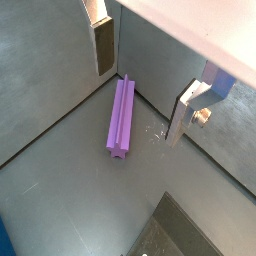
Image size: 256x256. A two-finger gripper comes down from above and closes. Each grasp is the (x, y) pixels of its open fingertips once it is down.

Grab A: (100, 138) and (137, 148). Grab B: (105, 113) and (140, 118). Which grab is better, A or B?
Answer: B

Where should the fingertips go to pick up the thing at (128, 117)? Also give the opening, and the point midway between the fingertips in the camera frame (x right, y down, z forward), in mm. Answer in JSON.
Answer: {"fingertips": [[108, 115], [136, 119]], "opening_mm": 64, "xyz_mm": [-6, -20, 354]}

